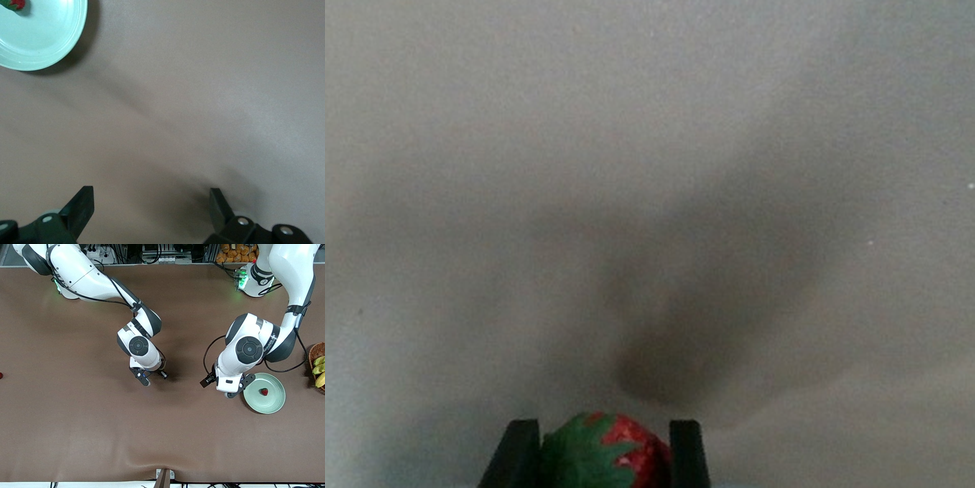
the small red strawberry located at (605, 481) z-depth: 14.0 centimetres.
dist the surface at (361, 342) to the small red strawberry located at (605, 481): 8.0 centimetres.
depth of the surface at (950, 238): 15.1 centimetres.
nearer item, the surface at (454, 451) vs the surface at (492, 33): The surface at (492, 33).
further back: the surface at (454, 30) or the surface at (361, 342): The surface at (361, 342).
